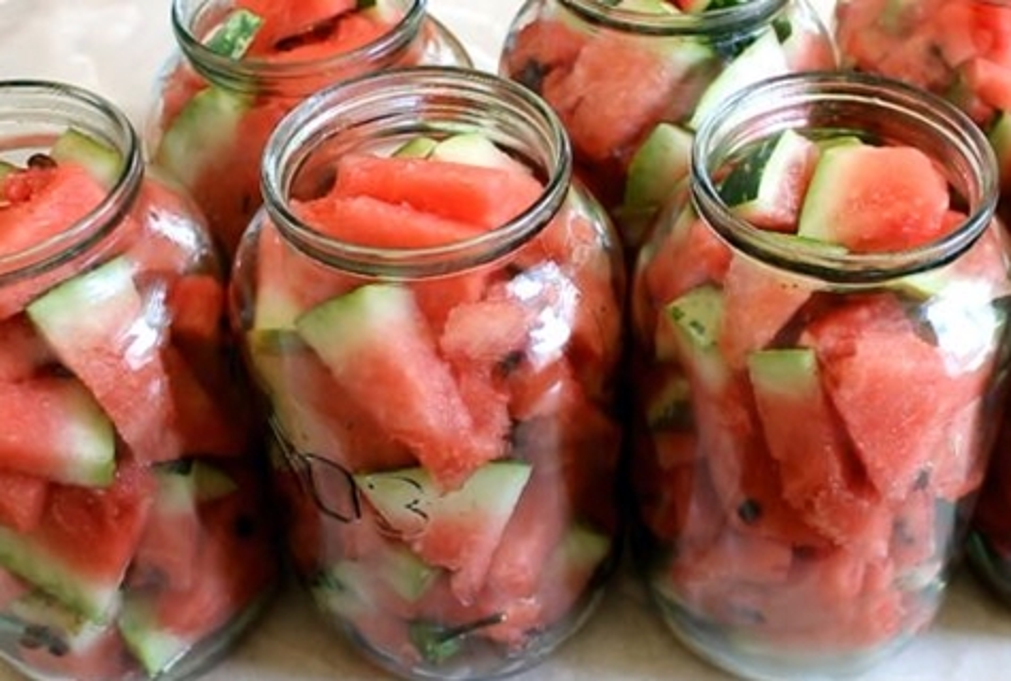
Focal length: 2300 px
### How far back from the lens is the green watermelon rind located at (356, 320)?
[A] 12 inches
[B] 26 inches
[B]

### The screw thread on jar located at (396, 120) is less than 20 inches from camera, true?
[A] Yes
[B] No
[B]

### depth of the watermelon chunk located at (439, 188)
[A] 6 inches
[B] 27 inches
[C] 10 inches
[D] 16 inches
[B]

### Checking: how far is the pink watermelon slice located at (399, 377) from my camera right now?
[A] 26 inches
[B] 51 inches
[C] 13 inches
[A]

